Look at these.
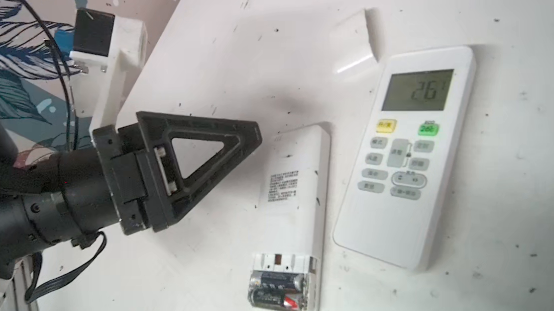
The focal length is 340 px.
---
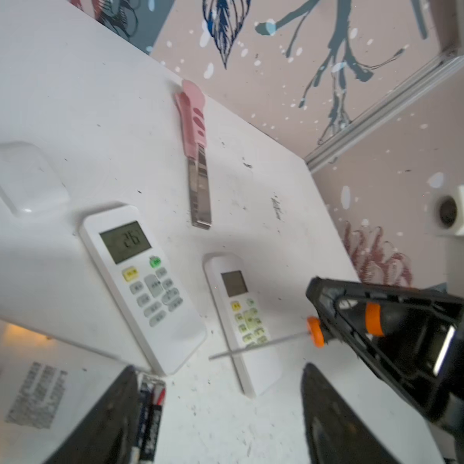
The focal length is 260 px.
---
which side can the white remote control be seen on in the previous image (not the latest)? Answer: right
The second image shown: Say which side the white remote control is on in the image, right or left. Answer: left
